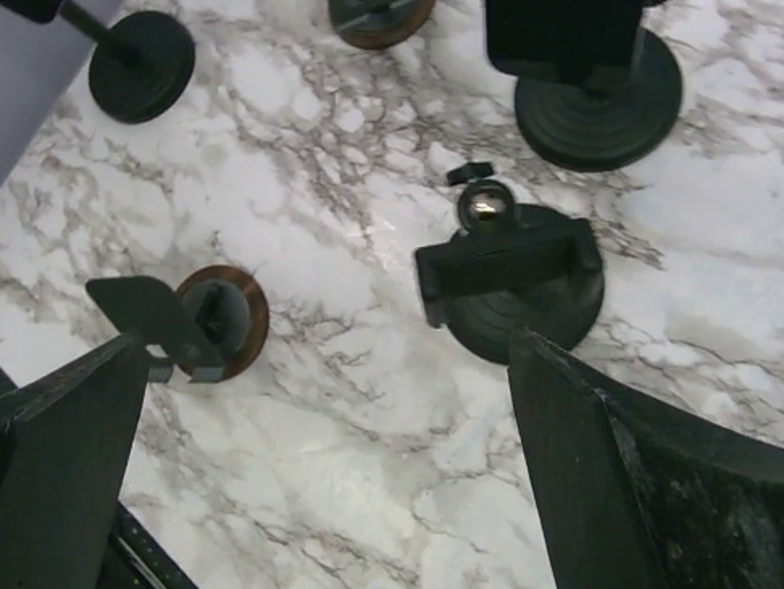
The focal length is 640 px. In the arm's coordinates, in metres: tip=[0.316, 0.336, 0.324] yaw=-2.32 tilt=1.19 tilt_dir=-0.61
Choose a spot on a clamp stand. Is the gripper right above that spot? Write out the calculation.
Clamp stand: pixel (520, 267)
Where the gripper would land: (493, 415)
Gap right in the picture: about 0.038 m
Gap up in the picture: about 0.047 m
Picture right, in the arm's axes = (cos(yaw), sin(yaw)) = (cos(-2.32), sin(-2.32)) = (-0.681, -0.732)
Picture up, in the arm's axes = (-sin(yaw), cos(yaw)) = (0.732, -0.681)
Move = gap right * picture right + gap up * picture up = 0.038 * (-0.681, -0.732) + 0.047 * (0.732, -0.681) = (0.009, -0.060) m
Goal = tip + move = (0.316, 0.336) + (0.009, -0.060) = (0.325, 0.276) m
Length of the move = sqrt(0.009^2 + (-0.060)^2) = 0.061 m
Lined up (within 0.02 m)? 0.061 >= 0.02, so no
